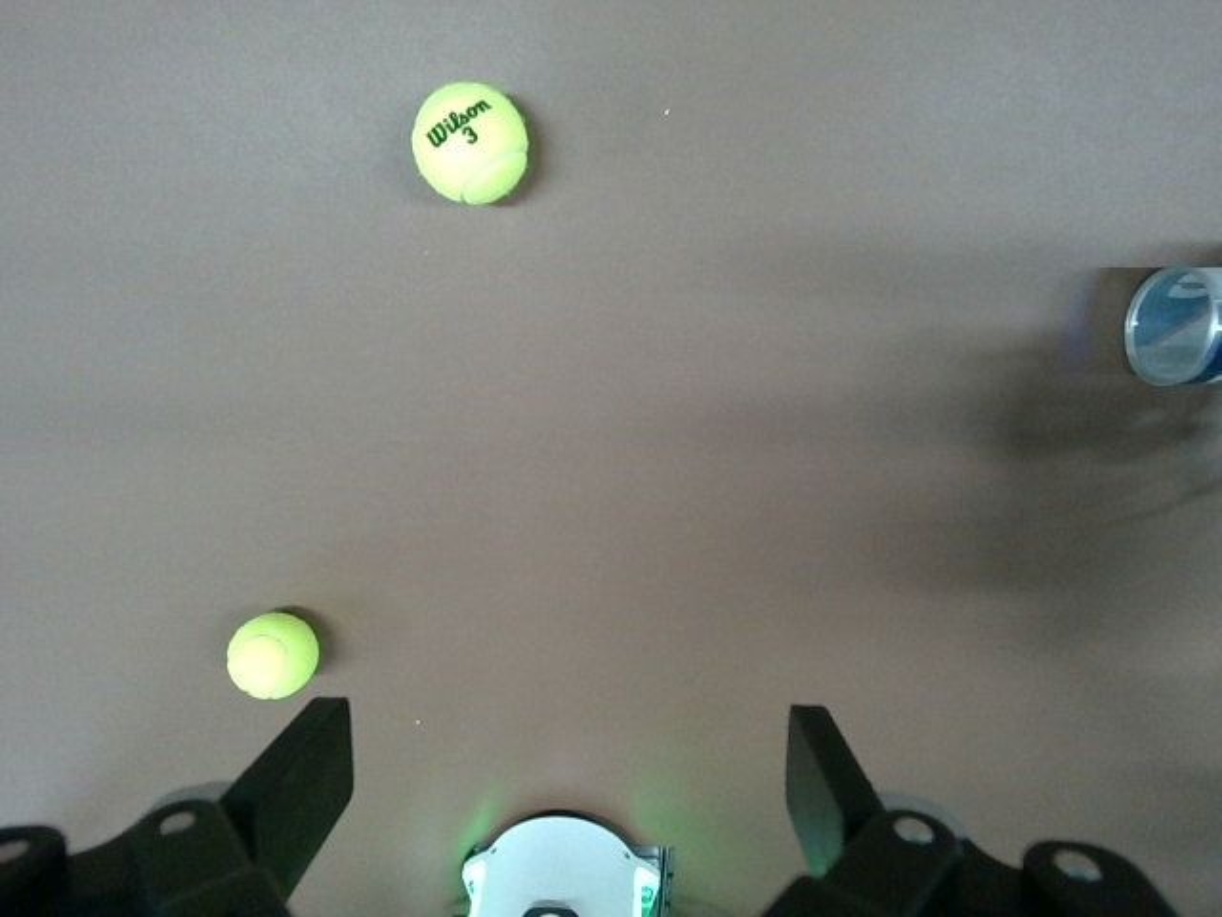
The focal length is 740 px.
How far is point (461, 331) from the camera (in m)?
0.526
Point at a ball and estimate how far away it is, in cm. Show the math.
Position in the image: (468, 134)
Endpoints: (413, 143), (527, 143)
Apparent size = 527 - 413 = 114 px
Physical size ≈ 6.7 cm
Depth = focal length * physical size / apparent size = 740 * 6.7 / 114 = 43.5 cm
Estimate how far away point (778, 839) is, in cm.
69.7
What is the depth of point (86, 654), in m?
0.637
